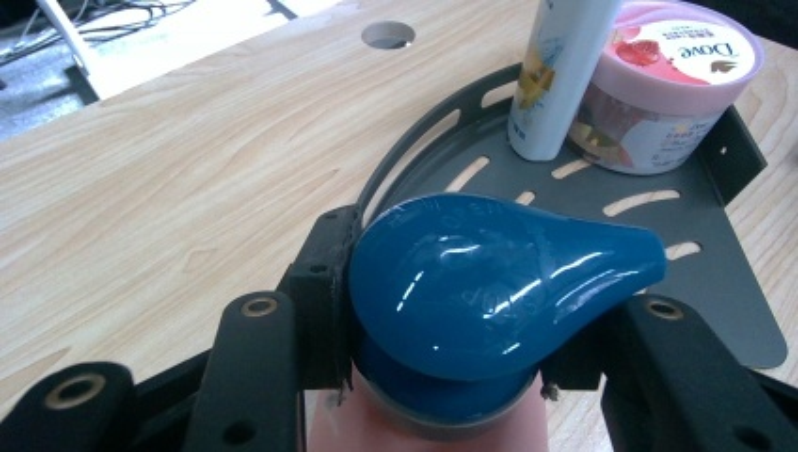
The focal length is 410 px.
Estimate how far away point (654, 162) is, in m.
0.258
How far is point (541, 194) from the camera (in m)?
0.261
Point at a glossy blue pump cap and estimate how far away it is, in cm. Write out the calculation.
Position in the image: (486, 275)
Edges: (351, 269), (602, 311)
Apparent size = √((602 - 351)² + (311 - 269)²) = 254 px
Physical size ≈ 4.6 cm
Depth = focal length × physical size / apparent size = 410 × 4.6 / 254 = 7.4 cm
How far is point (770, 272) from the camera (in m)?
0.229
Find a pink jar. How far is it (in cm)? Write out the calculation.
Position in the image: (680, 61)
Edges: (599, 63), (720, 115)
Apparent size = √((720 - 599)² + (115 - 63)²) = 132 px
Physical size ≈ 7.6 cm
Depth = focal length × physical size / apparent size = 410 × 7.6 / 132 = 23.6 cm
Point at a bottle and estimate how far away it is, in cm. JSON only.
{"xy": [573, 27], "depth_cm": 20.5}
